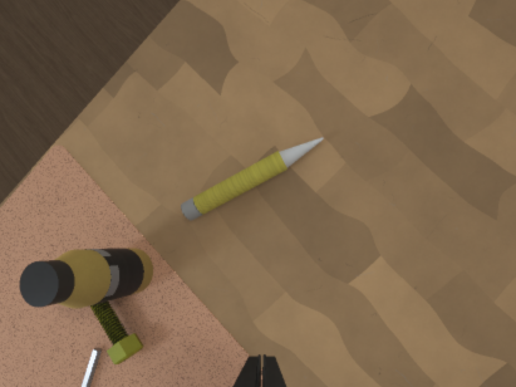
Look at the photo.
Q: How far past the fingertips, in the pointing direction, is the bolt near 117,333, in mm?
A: 107 mm
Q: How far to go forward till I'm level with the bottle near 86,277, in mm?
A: 90 mm
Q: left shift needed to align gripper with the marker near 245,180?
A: yep
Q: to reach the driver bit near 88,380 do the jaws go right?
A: nope
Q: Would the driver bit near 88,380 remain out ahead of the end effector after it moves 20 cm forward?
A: nope
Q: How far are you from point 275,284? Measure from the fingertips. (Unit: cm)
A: 15.1 cm
